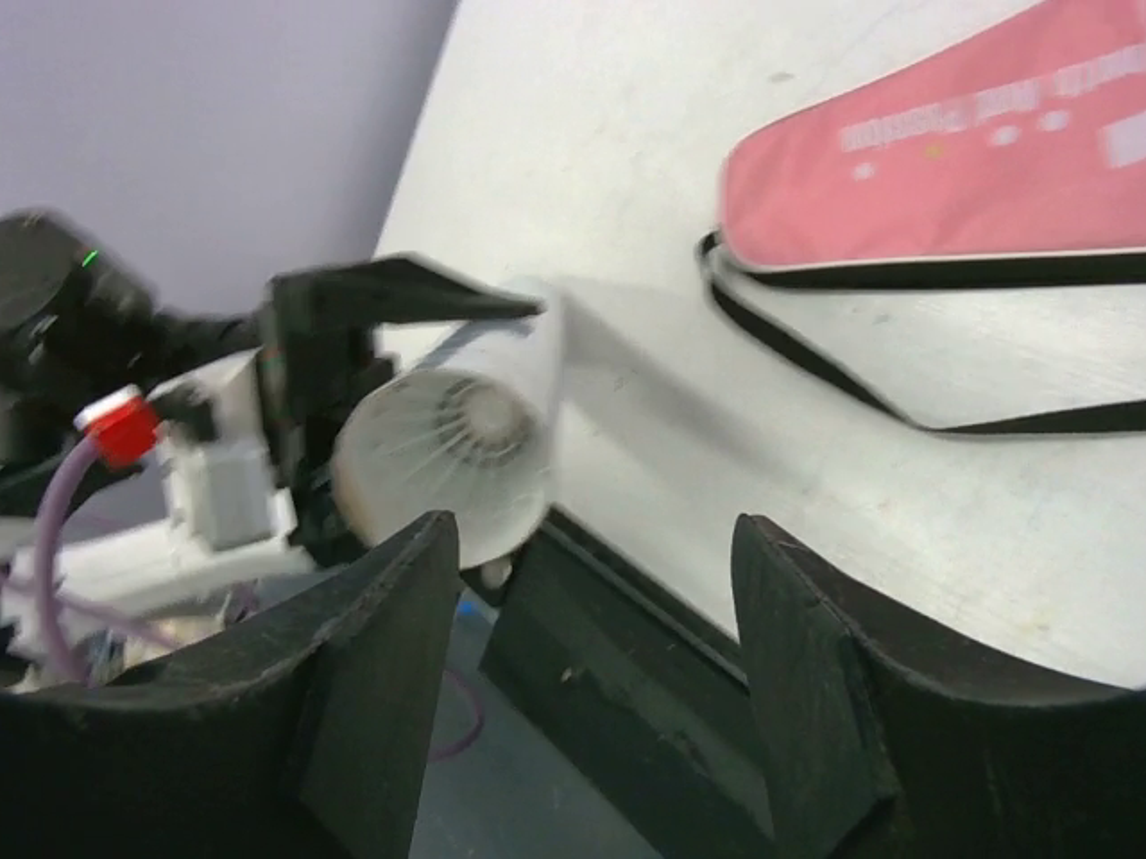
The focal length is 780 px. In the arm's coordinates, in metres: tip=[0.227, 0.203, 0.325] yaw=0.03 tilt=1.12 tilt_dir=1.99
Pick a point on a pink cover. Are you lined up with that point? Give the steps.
Pink cover: at (1128, 124)
Where the gripper would land if lowered straight down: (988, 517)
Offset right in the picture ≈ 0.078 m
Offset up in the picture ≈ 0.189 m
Picture right, in the arm's axes = (cos(yaw), sin(yaw)) = (cos(0.03), sin(0.03)) = (1.000, 0.030)
Picture up, in the arm's axes = (-sin(yaw), cos(yaw)) = (-0.030, 1.000)
Move = offset right × picture right + offset up × picture up = 0.078 × (1.000, 0.030) + 0.189 × (-0.030, 1.000) = (0.072, 0.191) m
New position = tip + move = (0.227, 0.203) + (0.072, 0.191) = (0.299, 0.394) m
Length of the move = √(0.072² + 0.191²) = 0.204 m
Lined up (within 0.02 m)? 0.204 ≥ 0.02, so no
